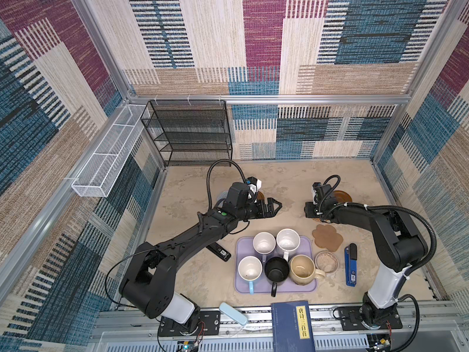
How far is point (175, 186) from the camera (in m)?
1.129
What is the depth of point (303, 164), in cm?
122.6
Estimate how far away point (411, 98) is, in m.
0.944
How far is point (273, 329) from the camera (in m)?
0.733
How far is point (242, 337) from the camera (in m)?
0.731
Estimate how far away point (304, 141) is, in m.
1.179
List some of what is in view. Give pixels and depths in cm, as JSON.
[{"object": "brown flower-shaped coaster", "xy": [326, 236], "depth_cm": 93.4}, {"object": "white ceramic mug", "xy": [288, 240], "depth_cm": 91.1}, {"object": "white mug blue handle", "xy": [250, 268], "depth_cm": 84.9}, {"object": "white mug purple outside", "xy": [264, 243], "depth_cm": 90.0}, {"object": "black remote control", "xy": [222, 254], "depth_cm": 86.5}, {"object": "dark blue book", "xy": [292, 323], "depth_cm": 73.7}]
